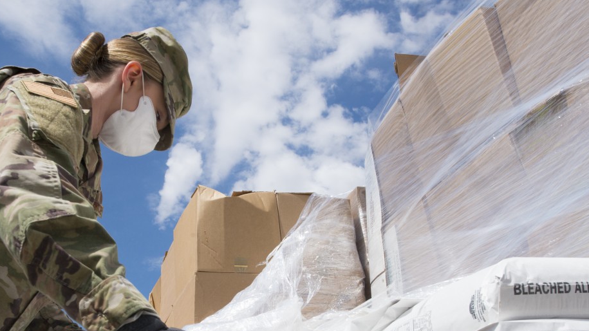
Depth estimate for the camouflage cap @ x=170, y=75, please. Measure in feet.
4.5

